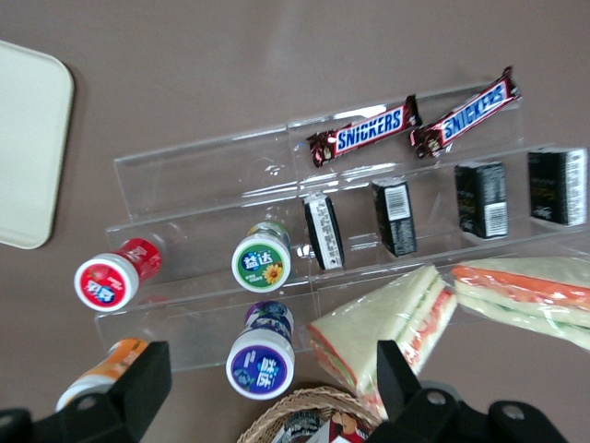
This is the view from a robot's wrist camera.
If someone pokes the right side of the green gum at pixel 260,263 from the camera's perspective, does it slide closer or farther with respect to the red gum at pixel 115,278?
closer
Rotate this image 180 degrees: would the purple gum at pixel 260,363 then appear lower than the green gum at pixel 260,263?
no
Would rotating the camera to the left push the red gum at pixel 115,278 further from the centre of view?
no
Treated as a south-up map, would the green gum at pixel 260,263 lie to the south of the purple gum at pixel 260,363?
yes
